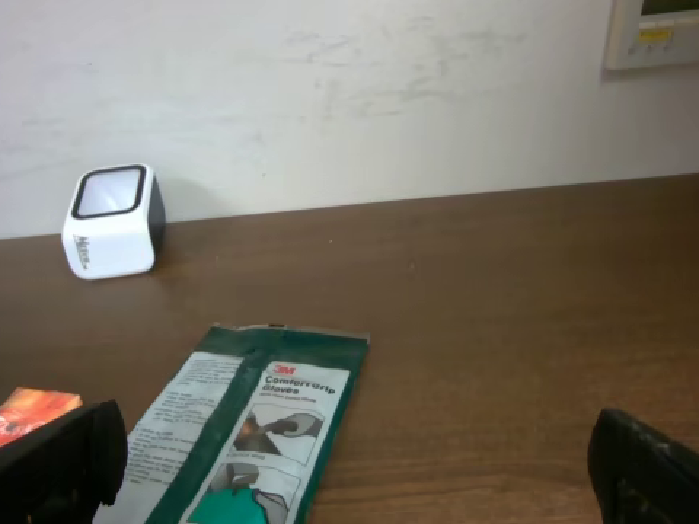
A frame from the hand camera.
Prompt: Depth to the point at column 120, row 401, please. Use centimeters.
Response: about 34.8 cm

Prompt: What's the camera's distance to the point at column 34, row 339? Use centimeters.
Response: about 42.4 cm

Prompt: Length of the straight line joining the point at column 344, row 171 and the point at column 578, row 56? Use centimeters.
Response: about 30.5 cm

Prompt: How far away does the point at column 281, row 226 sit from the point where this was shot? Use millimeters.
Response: about 594 mm

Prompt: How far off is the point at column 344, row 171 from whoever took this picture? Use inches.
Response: about 24.0 in

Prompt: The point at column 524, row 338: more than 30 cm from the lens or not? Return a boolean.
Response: true

